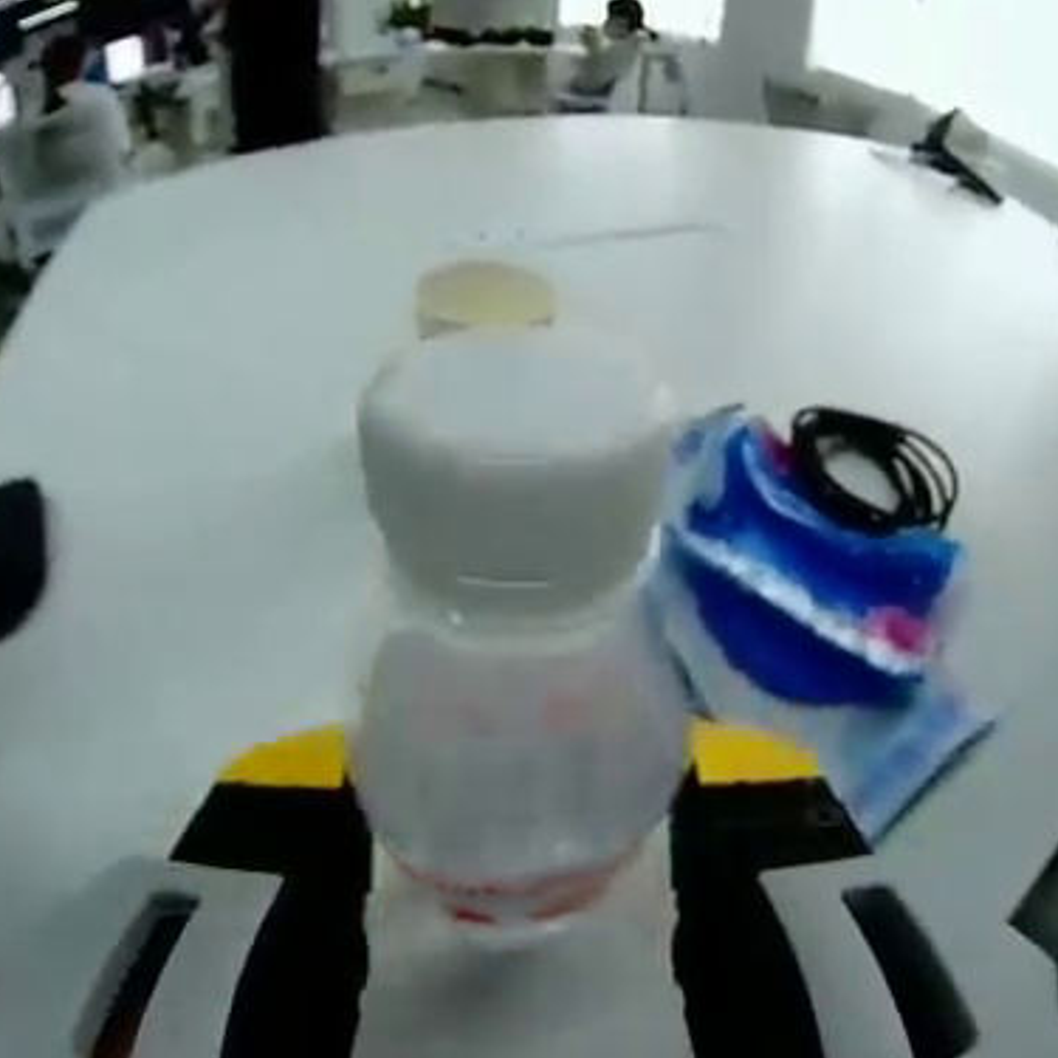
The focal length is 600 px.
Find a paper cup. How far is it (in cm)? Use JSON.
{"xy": [486, 297], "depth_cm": 27.7}
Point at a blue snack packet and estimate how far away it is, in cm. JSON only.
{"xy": [808, 619], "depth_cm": 21.1}
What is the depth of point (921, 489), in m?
0.286
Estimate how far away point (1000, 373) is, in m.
0.414
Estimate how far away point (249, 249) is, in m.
0.509
